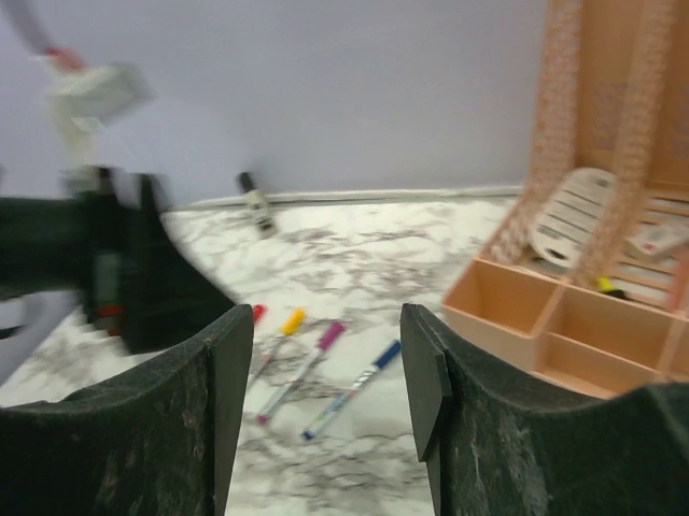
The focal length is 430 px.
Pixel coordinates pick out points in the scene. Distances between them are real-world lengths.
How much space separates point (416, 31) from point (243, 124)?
1.076ft

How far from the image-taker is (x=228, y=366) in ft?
0.374

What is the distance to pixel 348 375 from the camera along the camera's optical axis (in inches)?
17.92

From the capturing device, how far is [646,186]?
497 millimetres

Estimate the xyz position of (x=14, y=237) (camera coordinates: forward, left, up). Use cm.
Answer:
(22.2, 17.6, 1.2)

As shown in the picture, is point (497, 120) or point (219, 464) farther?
point (497, 120)

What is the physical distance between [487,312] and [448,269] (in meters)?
0.094

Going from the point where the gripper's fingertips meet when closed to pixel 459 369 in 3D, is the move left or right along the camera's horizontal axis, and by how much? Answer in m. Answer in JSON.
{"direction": "right", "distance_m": 0.030}

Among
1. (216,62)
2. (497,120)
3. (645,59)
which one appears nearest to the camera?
(645,59)

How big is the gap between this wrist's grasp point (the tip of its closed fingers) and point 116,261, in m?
0.152

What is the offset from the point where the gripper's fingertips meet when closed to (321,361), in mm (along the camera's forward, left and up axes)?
(331, 22, -97)

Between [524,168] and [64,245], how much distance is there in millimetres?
554

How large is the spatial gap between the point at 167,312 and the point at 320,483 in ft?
0.756

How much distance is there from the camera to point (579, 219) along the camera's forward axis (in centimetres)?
48.0

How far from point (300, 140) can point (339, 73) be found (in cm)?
14.0

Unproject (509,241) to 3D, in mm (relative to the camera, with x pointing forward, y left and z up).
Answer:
(449, -173, 20)

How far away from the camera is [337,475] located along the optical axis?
381mm

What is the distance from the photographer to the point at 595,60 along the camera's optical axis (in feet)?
1.471

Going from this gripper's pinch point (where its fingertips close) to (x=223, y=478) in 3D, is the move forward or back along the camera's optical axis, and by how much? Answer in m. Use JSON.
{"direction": "back", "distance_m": 0.040}

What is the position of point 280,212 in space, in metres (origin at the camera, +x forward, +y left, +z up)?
(0.746, 0.116, 0.084)

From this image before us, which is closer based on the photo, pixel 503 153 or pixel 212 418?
pixel 212 418

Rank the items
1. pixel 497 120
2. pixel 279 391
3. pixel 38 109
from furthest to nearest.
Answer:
1. pixel 38 109
2. pixel 497 120
3. pixel 279 391

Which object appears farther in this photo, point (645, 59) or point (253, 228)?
point (253, 228)

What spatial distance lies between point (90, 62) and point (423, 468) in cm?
81.7

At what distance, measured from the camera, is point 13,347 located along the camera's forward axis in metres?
0.665

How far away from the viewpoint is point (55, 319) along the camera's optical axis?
2.352ft

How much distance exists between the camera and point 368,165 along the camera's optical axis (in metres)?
0.680
